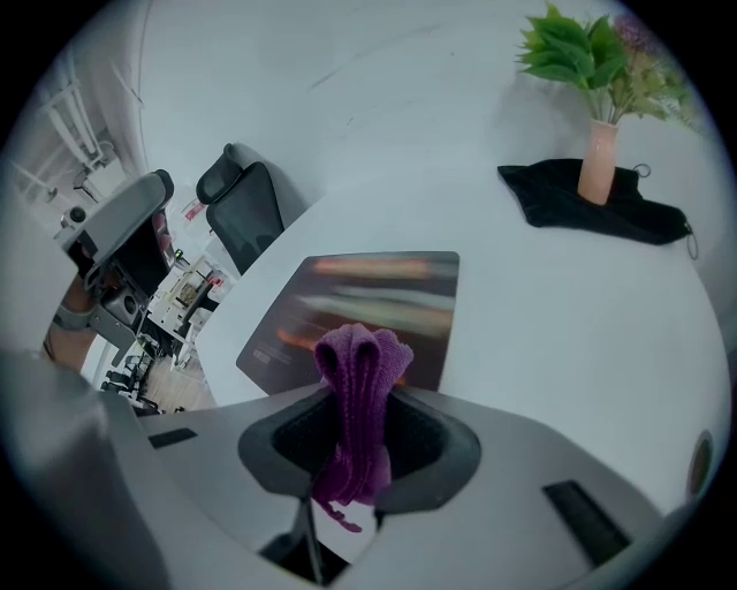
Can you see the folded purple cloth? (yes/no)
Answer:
Yes.
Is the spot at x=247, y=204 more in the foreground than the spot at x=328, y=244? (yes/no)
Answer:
No.
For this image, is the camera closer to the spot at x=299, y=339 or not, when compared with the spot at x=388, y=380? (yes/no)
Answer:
No.
